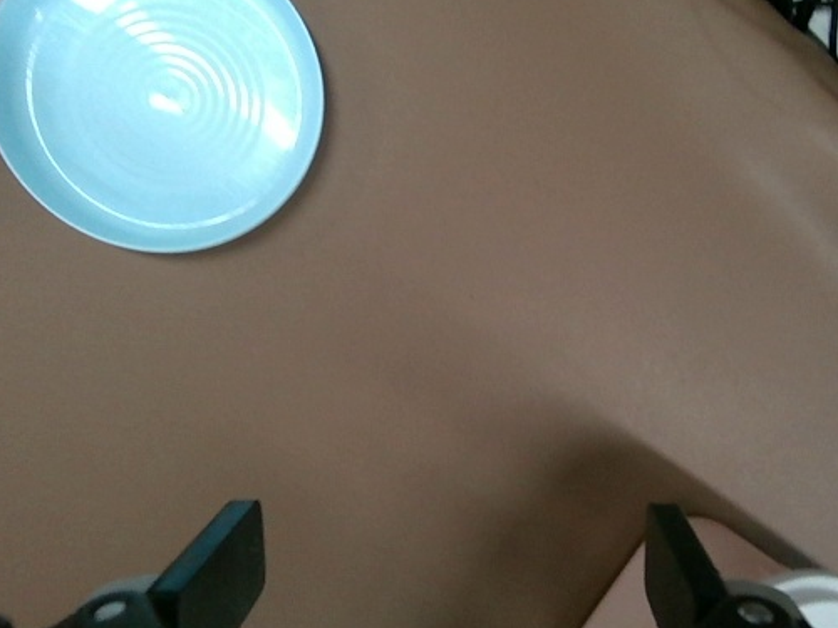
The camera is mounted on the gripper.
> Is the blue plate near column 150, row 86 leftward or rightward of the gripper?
Left.
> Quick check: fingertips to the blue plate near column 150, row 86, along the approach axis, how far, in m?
Roughly 0.235 meters.
